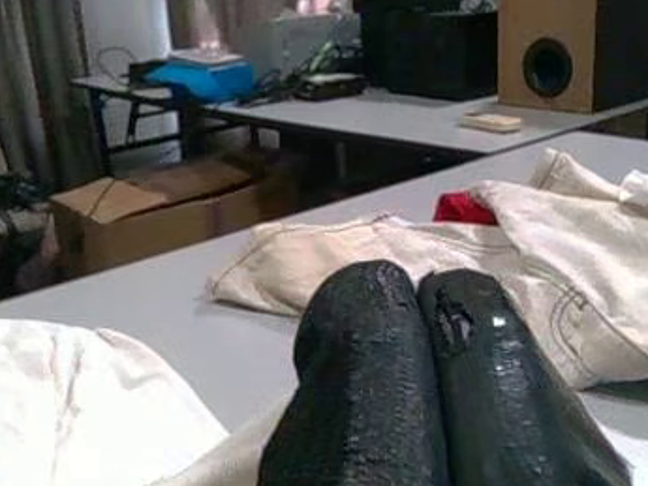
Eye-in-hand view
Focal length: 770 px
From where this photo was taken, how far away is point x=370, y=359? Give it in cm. About 7.1 centimeters.
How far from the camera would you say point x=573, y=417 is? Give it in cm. About 6.8 centimeters.
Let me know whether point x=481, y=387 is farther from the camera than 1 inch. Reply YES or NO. YES.
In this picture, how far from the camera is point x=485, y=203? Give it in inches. About 27.4 inches.
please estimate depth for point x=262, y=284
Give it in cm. About 66.1 centimeters.
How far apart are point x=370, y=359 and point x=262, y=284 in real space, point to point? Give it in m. About 0.593 meters.
